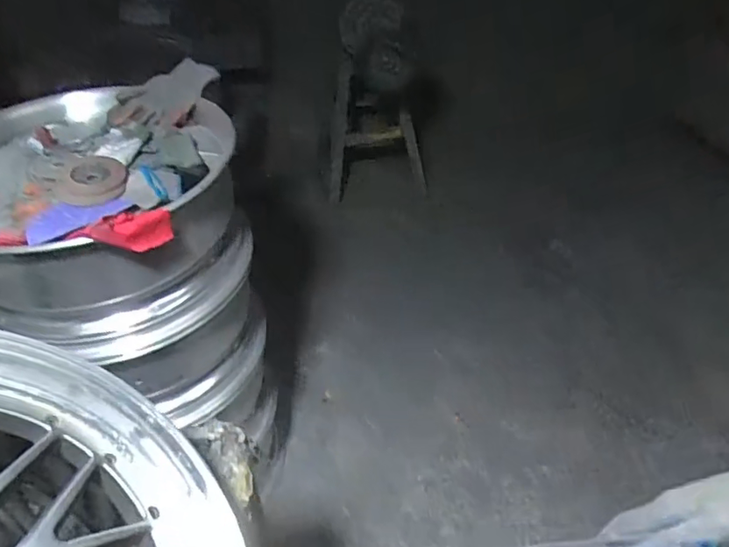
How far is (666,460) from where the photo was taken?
135.0 cm

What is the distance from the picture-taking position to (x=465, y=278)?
2056mm

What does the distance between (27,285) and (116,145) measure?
0.244 meters

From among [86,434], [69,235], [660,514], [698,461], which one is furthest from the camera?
[698,461]

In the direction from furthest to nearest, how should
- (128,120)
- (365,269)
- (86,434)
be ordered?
(365,269) → (128,120) → (86,434)

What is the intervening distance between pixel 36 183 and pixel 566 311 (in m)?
1.786

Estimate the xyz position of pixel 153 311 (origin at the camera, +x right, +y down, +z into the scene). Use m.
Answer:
(-0.322, 0.058, 0.846)

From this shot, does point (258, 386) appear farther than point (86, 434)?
Yes

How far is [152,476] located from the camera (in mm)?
546

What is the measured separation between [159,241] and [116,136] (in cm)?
22.9

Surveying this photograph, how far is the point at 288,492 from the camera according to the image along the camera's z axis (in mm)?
1259

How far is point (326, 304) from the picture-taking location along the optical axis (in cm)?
206.9

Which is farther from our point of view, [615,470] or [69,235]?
[615,470]

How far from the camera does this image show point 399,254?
2018mm

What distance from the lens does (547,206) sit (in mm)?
1869

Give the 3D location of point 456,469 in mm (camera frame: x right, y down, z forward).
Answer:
(213, 455, 1328)

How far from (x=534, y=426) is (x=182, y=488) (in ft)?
3.639

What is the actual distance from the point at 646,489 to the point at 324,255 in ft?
3.839

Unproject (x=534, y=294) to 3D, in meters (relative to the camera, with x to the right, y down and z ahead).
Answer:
(0.604, 0.077, 2.054)

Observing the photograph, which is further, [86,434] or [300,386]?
[300,386]

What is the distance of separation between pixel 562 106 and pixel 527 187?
0.985ft

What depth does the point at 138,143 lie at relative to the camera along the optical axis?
859 millimetres

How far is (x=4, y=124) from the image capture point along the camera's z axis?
38.59 inches
